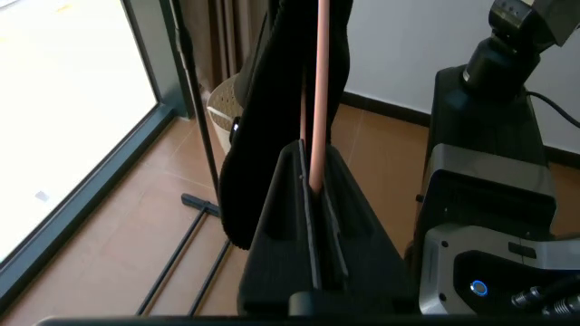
> camera to the spot at pixel (384, 39) distance pls
A. 15.7 feet
B. 4.5 feet
C. 8.4 feet
D. 29.5 feet
B.
> camera to the spot at pixel (371, 139) distance pls
A. 8.3 feet
B. 5.2 feet
C. 13.4 feet
D. 3.2 feet
B.
> Estimate the true distance between the spot at pixel (72, 115) and the spot at pixel (67, 161).
A. 0.2 feet
B. 0.4 feet
C. 0.1 feet
D. 0.6 feet
D.
> hey which is further back, the spot at pixel (529, 254) or the spot at pixel (72, 115)
A. the spot at pixel (529, 254)
B. the spot at pixel (72, 115)
B.
